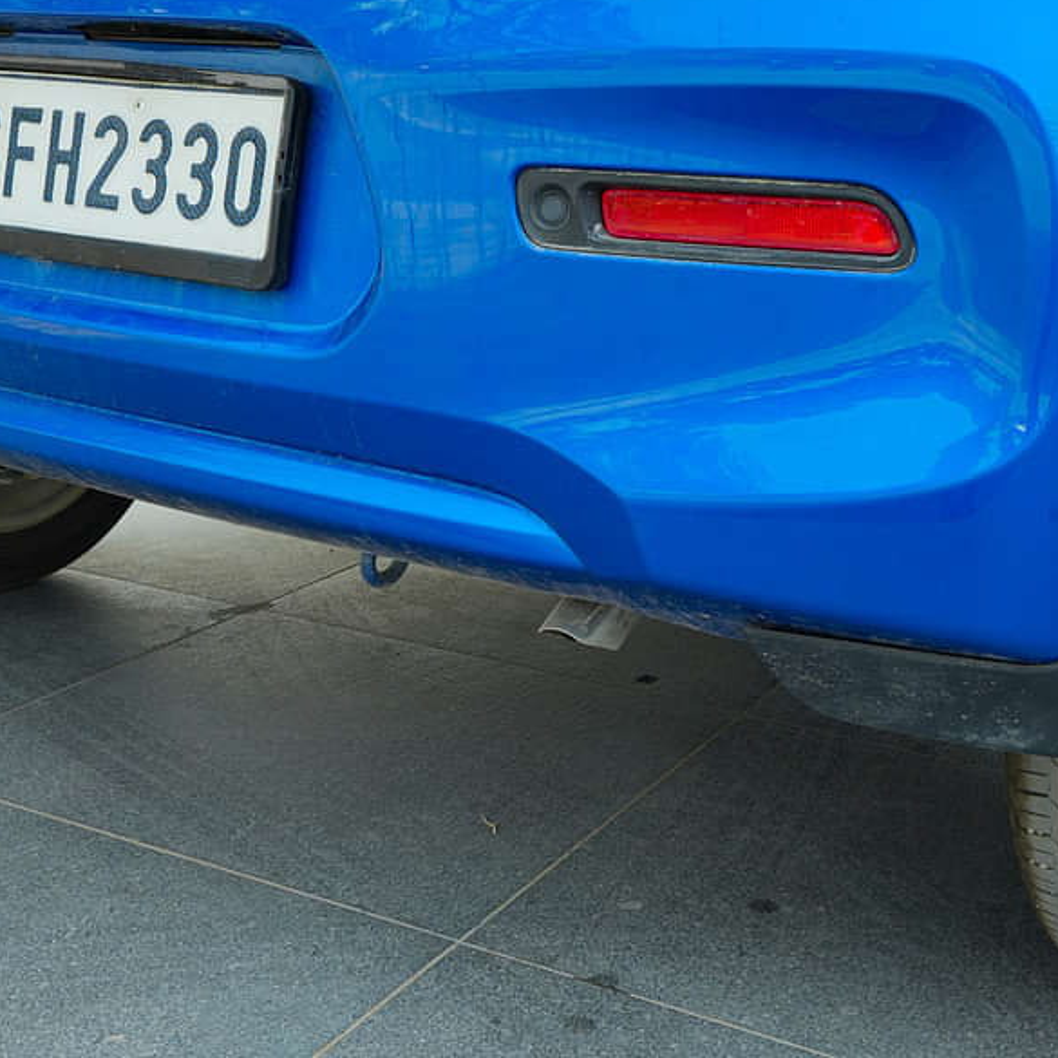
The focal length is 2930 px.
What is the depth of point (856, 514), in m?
2.314
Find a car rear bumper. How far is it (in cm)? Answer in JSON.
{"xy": [606, 55], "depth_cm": 235.4}
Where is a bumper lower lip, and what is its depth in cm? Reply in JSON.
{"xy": [165, 458], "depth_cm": 267.3}
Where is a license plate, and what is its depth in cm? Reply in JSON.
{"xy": [64, 163], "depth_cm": 271.6}
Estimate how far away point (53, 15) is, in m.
2.671
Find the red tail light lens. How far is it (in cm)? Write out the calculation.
Pixel: (749, 221)
Opposite edges: (604, 210), (897, 232)
Span in pixels = √((897 - 604)² + (232 - 210)²) = 294 px
True span ≈ 23.4 cm
Depth = focal length × true span / span in pixels = 2930 × 23.4 / 294 = 233.2 cm
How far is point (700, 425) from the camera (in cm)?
236.3
